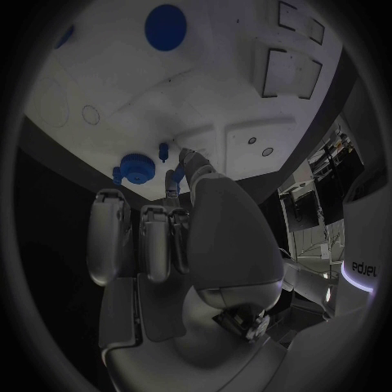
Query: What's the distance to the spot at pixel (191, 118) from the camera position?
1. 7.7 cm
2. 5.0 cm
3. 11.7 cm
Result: 3
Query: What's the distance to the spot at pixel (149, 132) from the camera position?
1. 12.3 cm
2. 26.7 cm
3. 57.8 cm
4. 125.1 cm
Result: 1
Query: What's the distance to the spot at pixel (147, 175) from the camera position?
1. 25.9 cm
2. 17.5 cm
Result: 2
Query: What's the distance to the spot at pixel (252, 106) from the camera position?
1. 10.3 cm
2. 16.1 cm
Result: 1
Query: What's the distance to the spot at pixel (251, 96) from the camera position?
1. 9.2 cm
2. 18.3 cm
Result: 1
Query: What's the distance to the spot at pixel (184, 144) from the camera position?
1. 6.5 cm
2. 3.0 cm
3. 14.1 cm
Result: 3
